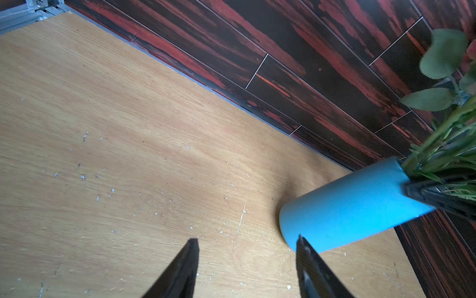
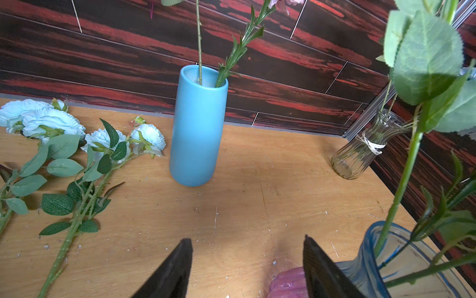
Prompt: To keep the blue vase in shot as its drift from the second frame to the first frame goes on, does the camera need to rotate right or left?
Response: Right.

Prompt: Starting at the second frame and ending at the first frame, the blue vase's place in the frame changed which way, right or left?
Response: Right.

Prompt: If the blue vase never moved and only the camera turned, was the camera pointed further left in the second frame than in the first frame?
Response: No.

